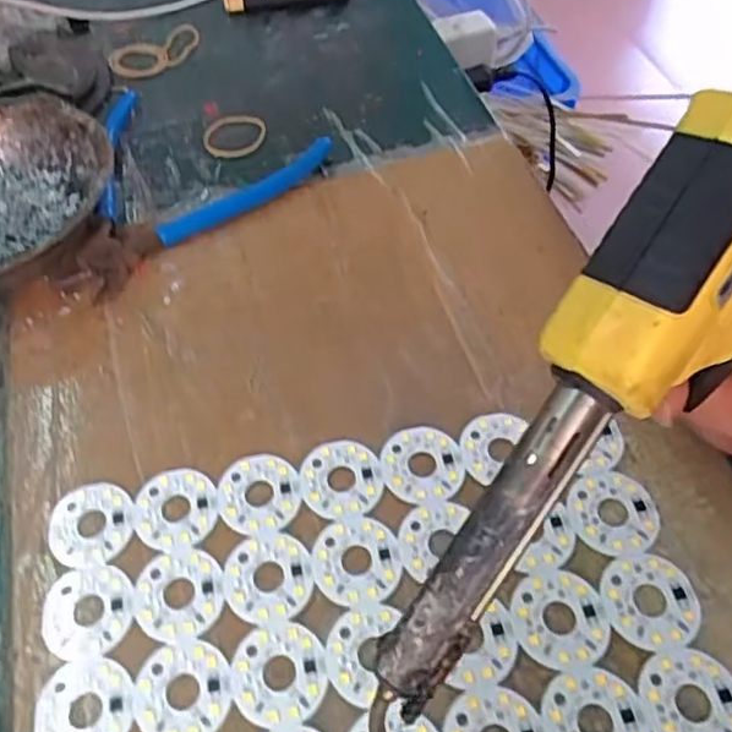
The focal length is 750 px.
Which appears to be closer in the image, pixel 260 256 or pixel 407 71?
pixel 260 256

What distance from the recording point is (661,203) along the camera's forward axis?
17.9cm

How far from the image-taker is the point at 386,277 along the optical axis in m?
0.339

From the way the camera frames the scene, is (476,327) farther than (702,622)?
Yes

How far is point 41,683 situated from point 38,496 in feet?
0.217

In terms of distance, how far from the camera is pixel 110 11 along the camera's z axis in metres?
0.456

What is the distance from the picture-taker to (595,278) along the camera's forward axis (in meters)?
0.180

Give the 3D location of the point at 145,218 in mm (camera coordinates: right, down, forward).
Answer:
(-111, -74, 366)

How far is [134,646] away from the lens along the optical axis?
0.251m

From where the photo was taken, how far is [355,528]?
0.272 m

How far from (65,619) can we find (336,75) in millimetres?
320

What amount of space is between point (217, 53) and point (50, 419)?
272 mm

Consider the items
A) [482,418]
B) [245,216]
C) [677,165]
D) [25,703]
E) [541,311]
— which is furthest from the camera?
[245,216]

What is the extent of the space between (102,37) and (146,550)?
1.128 feet

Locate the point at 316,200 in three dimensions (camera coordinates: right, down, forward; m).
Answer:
(-0.025, -0.083, 0.368)

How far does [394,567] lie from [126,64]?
13.48 inches

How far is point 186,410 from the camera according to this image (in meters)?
0.301

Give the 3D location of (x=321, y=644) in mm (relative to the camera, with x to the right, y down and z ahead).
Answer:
(-15, 90, 251)

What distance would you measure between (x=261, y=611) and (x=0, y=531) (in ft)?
0.342

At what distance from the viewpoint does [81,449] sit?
11.45 inches

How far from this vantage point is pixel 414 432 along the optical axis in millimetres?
293

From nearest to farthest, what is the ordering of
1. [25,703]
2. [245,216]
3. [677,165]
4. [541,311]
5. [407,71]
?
[677,165]
[25,703]
[541,311]
[245,216]
[407,71]
